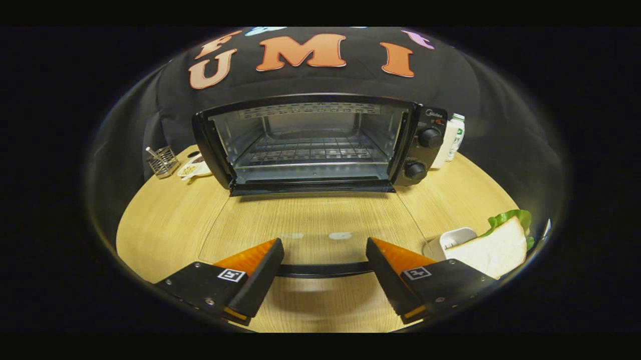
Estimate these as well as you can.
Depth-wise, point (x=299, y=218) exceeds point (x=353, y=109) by 0.084 meters.
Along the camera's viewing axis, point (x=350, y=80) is 0.498 meters out.
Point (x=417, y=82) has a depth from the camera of 0.468 meters.
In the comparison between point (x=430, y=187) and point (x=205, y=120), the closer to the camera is point (x=205, y=120).
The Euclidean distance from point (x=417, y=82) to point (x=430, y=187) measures 0.552 meters.
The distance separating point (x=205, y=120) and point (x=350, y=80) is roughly 0.563 meters.
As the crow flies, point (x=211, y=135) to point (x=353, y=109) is 0.200 meters.
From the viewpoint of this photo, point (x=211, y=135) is 0.186 meters away.
